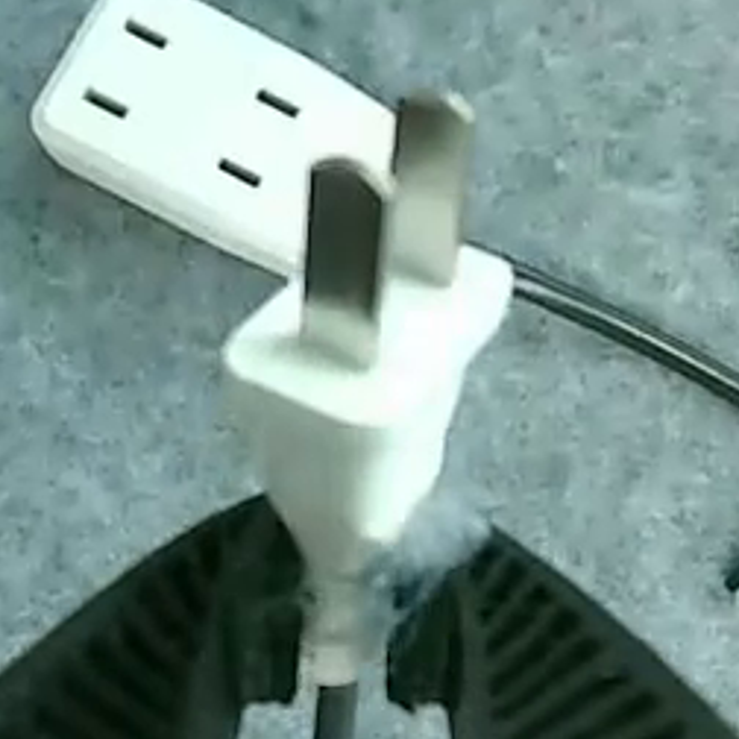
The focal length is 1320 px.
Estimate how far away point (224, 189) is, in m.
0.189
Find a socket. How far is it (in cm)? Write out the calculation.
Location: (195, 112)
Endpoints: (167, 221), (264, 37)
Apparent size = √((264 − 167)² + (221 − 37)²) = 208 px
Real size ≈ 3.1 cm
Depth = focal length × real size / apparent size = 1320 × 3.1 / 208 = 19.7 cm
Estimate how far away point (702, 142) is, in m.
0.217
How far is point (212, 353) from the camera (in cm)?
20.6
